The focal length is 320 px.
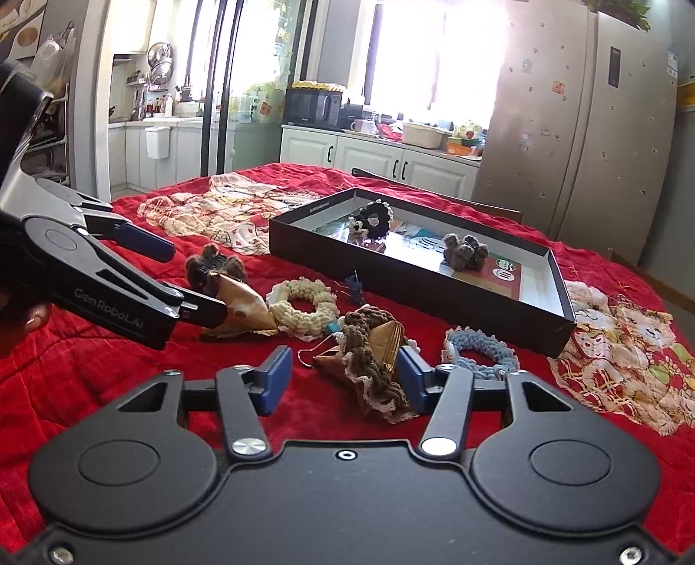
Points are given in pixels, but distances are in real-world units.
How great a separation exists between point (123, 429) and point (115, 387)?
5.75 inches

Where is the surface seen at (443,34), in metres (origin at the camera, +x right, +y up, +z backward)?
(0.690, 1.684, -1.753)

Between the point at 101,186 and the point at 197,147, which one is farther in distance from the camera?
the point at 197,147

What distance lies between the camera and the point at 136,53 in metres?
2.491

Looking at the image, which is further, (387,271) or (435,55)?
(435,55)

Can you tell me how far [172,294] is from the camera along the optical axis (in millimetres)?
146

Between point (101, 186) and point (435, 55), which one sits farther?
point (435, 55)

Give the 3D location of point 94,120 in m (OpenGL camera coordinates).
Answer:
(-1.081, 0.657, -0.955)

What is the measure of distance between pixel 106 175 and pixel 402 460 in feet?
5.267

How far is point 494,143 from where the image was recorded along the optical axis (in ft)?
4.040

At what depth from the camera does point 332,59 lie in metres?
2.091

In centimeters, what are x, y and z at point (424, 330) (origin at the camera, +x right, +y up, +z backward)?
(6.6, -4.8, -26.3)

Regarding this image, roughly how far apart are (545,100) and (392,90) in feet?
4.344

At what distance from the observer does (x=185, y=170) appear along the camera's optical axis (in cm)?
241.9

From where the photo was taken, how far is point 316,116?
196.6 centimetres

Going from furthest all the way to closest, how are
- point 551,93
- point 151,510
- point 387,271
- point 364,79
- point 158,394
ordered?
point 364,79
point 551,93
point 387,271
point 158,394
point 151,510

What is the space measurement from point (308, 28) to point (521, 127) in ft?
6.013

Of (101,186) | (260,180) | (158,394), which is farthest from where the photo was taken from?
(101,186)

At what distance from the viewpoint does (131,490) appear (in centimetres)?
3.6

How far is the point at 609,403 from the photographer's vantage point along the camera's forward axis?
18.8 centimetres

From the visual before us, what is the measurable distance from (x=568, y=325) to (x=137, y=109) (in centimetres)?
422.0

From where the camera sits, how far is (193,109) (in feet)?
9.438

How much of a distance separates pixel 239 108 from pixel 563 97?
1.864m
